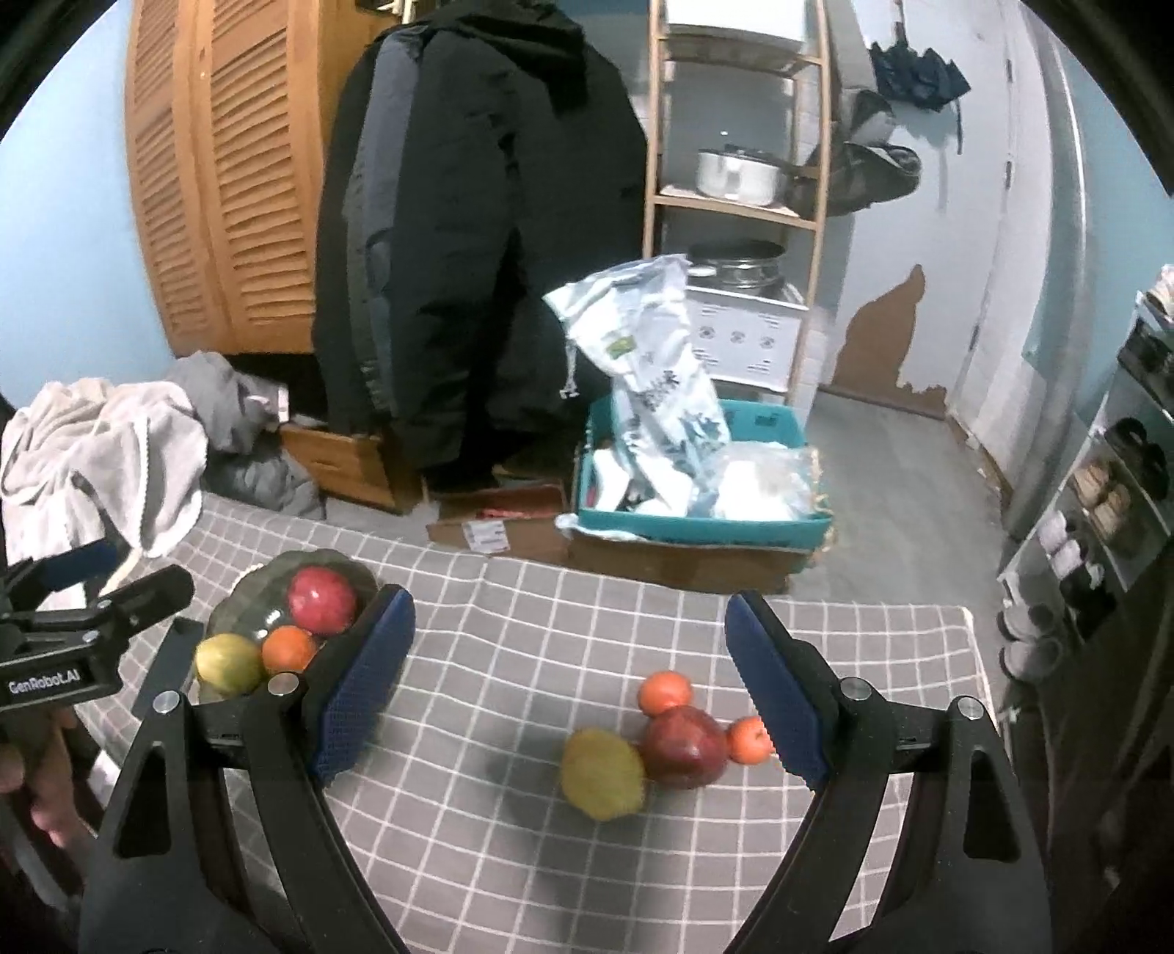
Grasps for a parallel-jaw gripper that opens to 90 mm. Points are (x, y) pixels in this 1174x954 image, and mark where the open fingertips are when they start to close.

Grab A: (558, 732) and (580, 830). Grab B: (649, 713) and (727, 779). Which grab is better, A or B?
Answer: B

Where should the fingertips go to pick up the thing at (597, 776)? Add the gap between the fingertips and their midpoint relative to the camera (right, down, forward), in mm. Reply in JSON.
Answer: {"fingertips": [[614, 729], [630, 822]], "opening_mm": 83, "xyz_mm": [43, 234, 296]}

